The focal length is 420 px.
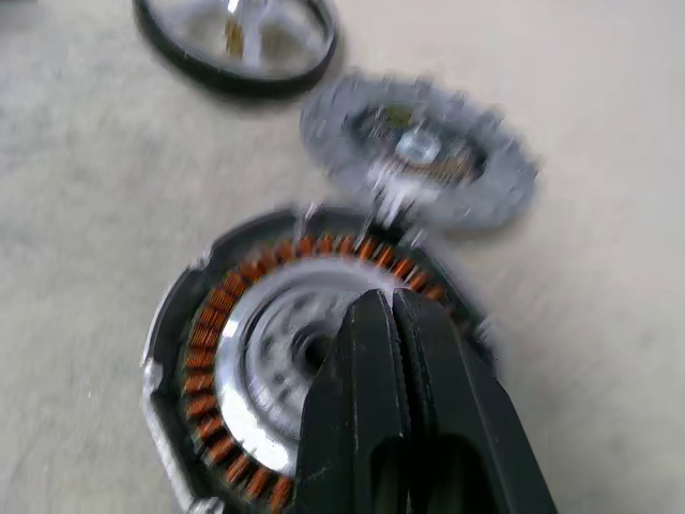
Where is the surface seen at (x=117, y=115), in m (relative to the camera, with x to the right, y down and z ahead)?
(-0.090, -0.058, 0.172)

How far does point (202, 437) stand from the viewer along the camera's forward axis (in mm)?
105

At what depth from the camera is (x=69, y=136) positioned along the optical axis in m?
0.17

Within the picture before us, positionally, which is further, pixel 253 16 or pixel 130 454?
pixel 253 16

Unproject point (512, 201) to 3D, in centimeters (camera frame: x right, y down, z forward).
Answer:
(6.3, -2.0, 15.2)

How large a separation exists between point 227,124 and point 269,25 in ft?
0.14

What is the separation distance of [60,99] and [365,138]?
127 mm

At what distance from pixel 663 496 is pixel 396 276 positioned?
105mm

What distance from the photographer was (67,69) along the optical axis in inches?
7.09

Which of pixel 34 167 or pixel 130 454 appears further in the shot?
pixel 34 167

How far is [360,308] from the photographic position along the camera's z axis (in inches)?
3.25

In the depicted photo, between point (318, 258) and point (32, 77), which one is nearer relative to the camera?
point (318, 258)

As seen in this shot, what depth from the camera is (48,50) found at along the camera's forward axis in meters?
0.18

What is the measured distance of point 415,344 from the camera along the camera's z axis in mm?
71

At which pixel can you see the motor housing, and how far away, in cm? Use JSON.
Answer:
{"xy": [215, 352], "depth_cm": 11.4}

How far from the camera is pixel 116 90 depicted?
177 mm

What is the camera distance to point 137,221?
152 millimetres

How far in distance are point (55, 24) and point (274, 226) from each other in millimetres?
158
